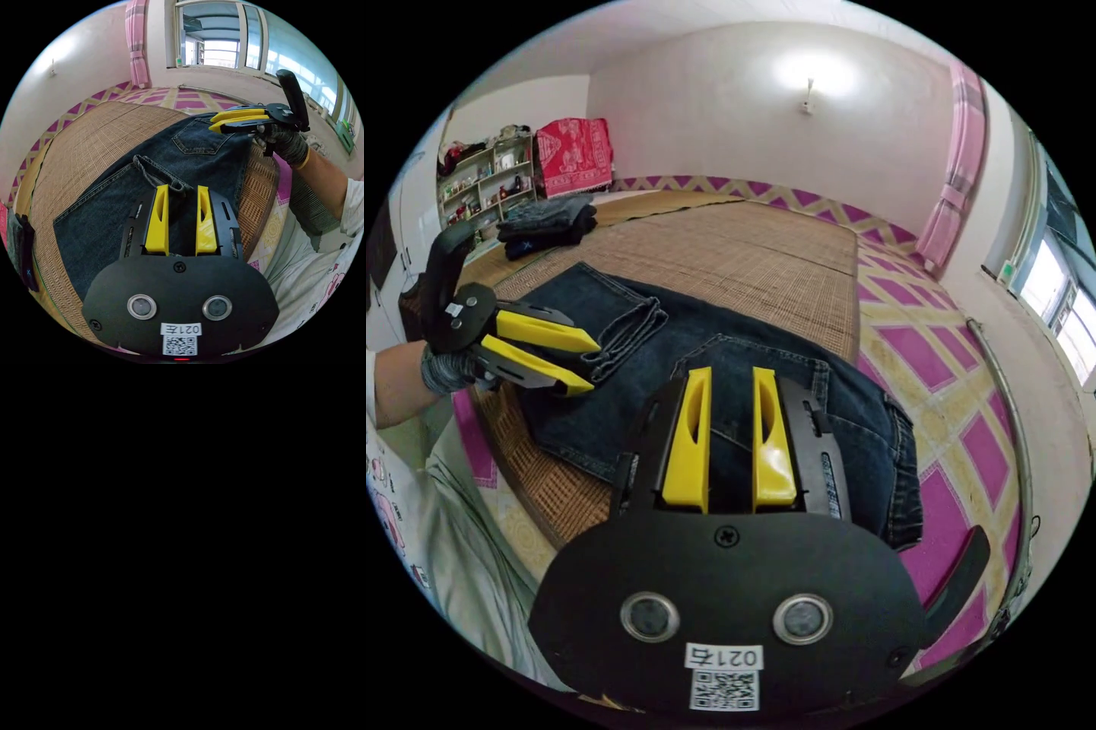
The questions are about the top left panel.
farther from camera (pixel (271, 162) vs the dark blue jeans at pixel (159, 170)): Pixel (271, 162).
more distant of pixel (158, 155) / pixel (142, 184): Pixel (158, 155).
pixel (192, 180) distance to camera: 196 mm.
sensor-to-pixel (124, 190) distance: 186 mm.
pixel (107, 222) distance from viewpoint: 149 mm.
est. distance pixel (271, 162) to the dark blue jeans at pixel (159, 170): 313 mm.
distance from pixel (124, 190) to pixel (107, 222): 69 mm.
